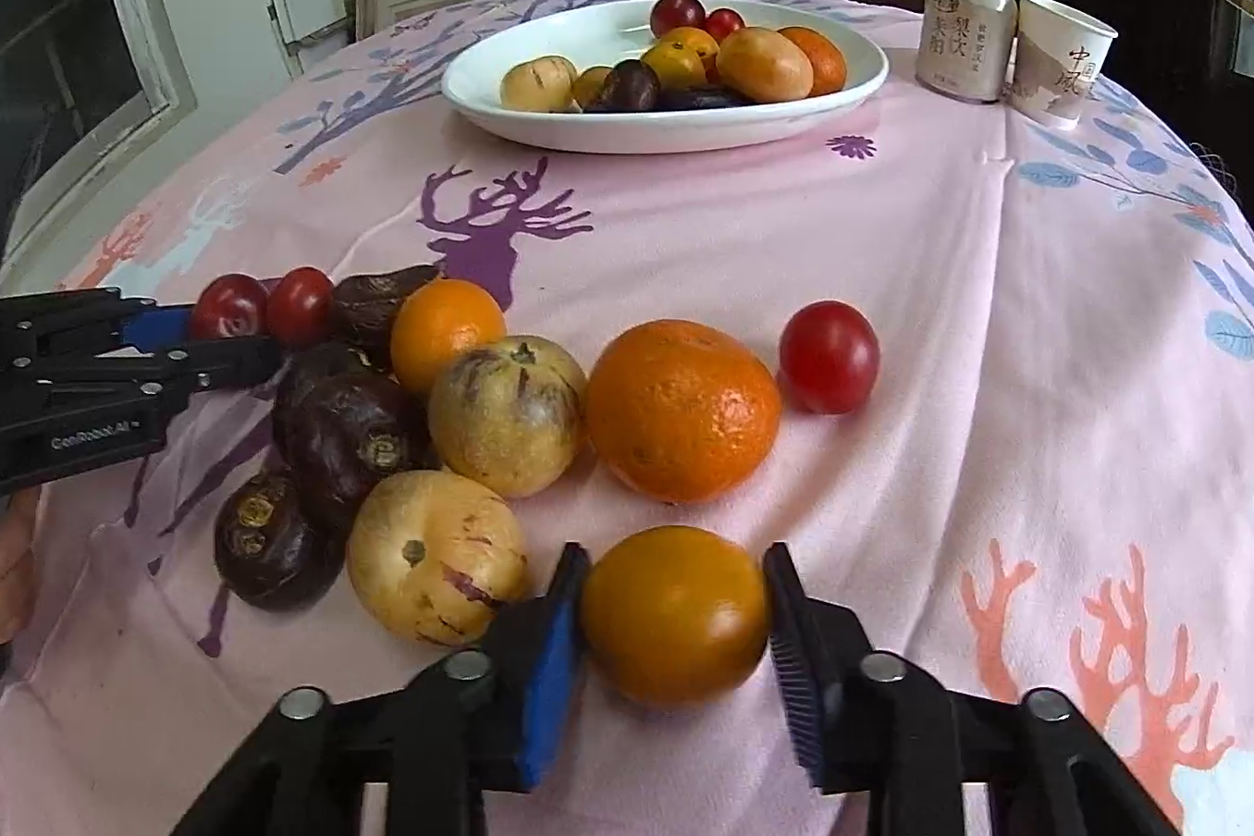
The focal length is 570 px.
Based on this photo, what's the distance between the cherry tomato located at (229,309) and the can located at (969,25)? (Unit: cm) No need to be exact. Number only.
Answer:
42
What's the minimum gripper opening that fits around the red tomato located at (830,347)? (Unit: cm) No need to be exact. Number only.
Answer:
3
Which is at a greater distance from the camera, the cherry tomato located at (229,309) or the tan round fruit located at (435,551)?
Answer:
cherry tomato
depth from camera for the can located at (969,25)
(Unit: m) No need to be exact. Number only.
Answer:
0.26
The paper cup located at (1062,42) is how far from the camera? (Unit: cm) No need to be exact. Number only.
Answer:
24
